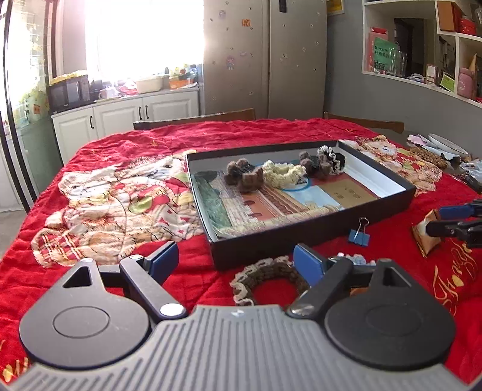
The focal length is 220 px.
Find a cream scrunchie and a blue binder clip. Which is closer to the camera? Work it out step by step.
Cream scrunchie: at (278, 175), depth ~ 33.2 cm
Blue binder clip: at (358, 238), depth ~ 23.8 cm
Depths: 23.8 < 33.2
Answer: blue binder clip
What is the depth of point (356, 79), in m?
1.244
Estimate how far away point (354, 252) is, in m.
0.225
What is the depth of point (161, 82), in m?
1.665
